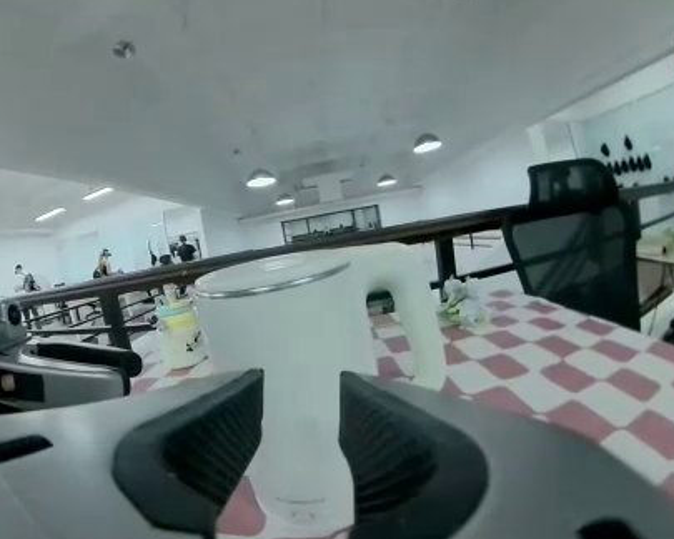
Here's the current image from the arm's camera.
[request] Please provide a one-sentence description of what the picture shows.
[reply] A gripper's two dark, ridged jaws are positioned around a white jug-like vessel with a handle, with a red and white checkered table surface, a black chair and a large bright room behind it.
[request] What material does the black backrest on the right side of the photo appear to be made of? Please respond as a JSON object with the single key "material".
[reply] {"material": "mesh"}
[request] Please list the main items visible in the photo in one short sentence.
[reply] The photo shows a white jug-like vessel, a yellow and white container, white flowers, a checkered table surface, a black chair, a dark railing, ceiling lights and gripper jaws.
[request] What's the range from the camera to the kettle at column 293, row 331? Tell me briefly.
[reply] Looks like 155 mm.
